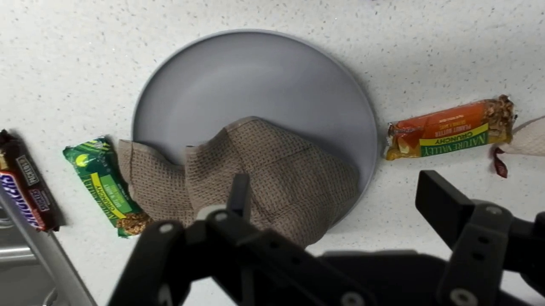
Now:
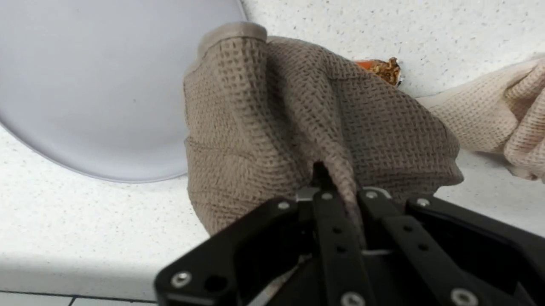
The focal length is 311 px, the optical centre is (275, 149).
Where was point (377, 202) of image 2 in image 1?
on the gripper
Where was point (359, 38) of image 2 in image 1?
[466, 85]
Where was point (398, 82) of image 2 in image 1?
[512, 113]
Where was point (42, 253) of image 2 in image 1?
out of view
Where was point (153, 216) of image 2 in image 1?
hidden
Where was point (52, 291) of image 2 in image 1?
out of view
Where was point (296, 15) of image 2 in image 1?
[405, 82]
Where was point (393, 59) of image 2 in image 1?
[505, 97]
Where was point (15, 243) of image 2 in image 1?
out of view
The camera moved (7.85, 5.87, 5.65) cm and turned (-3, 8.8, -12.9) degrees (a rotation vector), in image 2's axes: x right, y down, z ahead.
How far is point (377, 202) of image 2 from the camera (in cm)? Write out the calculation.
Match in image 1: it moves with the camera, so can't triangulate
Depth ≈ 11.9 cm
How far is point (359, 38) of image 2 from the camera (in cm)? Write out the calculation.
Match in image 1: (466, 85)
Lens distortion: small
Without the rotation = (466, 85) rotated by (3, -8.8, 12.9) degrees = (417, 110)
Disparity in y = 110 - 38 = 72 px
Pixels from centre = 110 - 149 = -39 px
Depth = (focal length · move down - pixels from centre · move ahead) / disparity = (311 · 5.87 - (-39) · 5.65) / 72 = (1825.57 - (-220.35)) / 72 = 2045.92 / 72 = 28.4 cm
